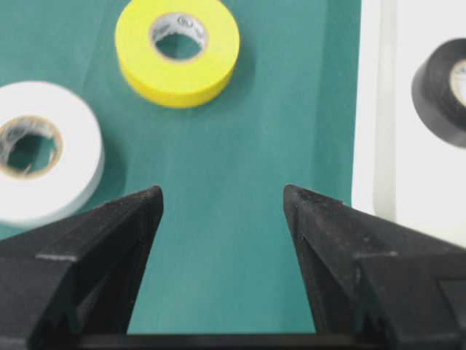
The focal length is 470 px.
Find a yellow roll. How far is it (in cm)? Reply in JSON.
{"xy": [169, 82], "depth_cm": 27.8}
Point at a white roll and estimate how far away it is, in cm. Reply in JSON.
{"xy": [38, 198], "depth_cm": 24.4}
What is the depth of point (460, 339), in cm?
7.8
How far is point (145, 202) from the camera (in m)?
0.14
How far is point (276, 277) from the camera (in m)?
0.27
